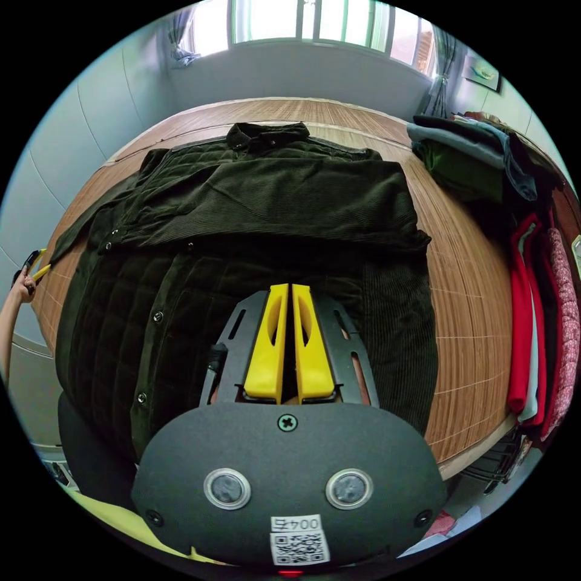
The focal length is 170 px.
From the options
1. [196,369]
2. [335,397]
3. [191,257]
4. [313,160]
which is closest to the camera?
[335,397]

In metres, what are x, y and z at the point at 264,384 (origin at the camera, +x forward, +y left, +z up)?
(0.062, 0.011, -0.035)

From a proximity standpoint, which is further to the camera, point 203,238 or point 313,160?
point 313,160

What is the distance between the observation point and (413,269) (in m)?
0.19

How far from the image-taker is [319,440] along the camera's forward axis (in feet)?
0.13

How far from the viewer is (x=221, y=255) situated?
18.1 cm

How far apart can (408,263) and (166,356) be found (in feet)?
1.01

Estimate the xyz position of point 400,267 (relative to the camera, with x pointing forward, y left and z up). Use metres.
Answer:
(0.187, -0.138, 0.038)

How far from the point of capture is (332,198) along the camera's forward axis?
8.52 inches

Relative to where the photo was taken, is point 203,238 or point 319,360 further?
point 203,238

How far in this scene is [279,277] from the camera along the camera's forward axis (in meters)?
0.18

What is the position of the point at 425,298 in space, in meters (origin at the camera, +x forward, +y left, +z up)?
(0.169, -0.164, -0.002)

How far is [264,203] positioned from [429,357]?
28.5 cm

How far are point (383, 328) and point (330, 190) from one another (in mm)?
206

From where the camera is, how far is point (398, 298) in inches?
6.76

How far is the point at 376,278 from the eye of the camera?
0.18m

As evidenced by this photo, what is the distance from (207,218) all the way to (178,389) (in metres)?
0.20

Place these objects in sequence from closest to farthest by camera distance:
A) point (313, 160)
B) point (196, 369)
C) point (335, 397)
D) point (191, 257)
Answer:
point (335, 397) → point (196, 369) → point (191, 257) → point (313, 160)

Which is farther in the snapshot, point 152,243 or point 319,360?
point 152,243

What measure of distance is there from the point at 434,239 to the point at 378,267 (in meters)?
0.16

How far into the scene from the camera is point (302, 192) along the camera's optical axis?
8.65 inches

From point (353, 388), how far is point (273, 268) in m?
0.15

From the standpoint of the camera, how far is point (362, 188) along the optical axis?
221 mm
